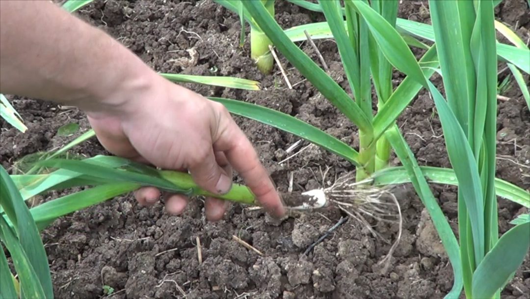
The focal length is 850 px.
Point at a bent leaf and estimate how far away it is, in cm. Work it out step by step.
Position in the image: (214, 81)
Edges: (160, 74), (258, 85)
Size in the image = √((258 − 160)² + (85 − 74)²) = 99 px
Real size ≈ 9.3 cm
Depth = focal length × real size / size in the image = 850 × 9.3 / 99 = 79.8 cm
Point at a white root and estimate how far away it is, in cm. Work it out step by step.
Position in the image: (359, 205)
Edges: (306, 191), (402, 226)
Size in the image = √((402 − 306)² + (226 − 191)²) = 102 px
Real size ≈ 9.8 cm
Depth = focal length × real size / size in the image = 850 × 9.8 / 102 = 81.7 cm
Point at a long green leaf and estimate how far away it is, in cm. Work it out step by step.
Position in the image: (463, 170)
Edges: (429, 81), (483, 256)
Size in the image = √((483 − 429)² + (256 − 81)²) = 183 px
Real size ≈ 13.4 cm
Depth = focal length × real size / size in the image = 850 × 13.4 / 183 = 62.2 cm
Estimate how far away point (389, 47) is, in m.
0.661
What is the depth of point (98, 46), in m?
0.600
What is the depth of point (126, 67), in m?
0.615
